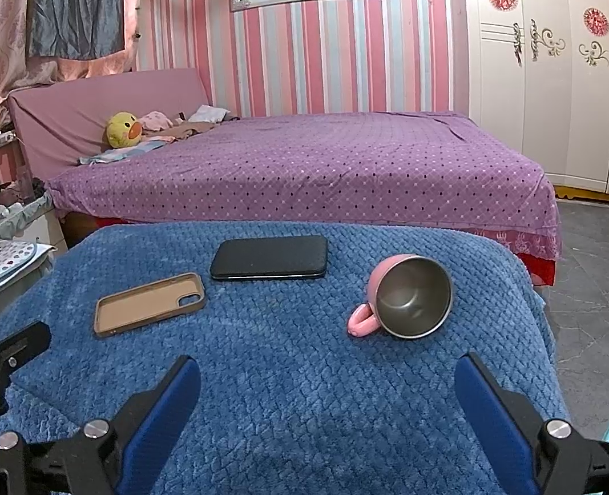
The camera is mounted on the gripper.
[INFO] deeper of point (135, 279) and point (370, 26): Point (370, 26).
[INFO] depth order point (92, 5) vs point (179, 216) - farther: Point (92, 5).
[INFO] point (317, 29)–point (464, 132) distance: 176 cm.
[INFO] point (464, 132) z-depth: 145 cm.
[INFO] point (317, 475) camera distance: 21 cm.
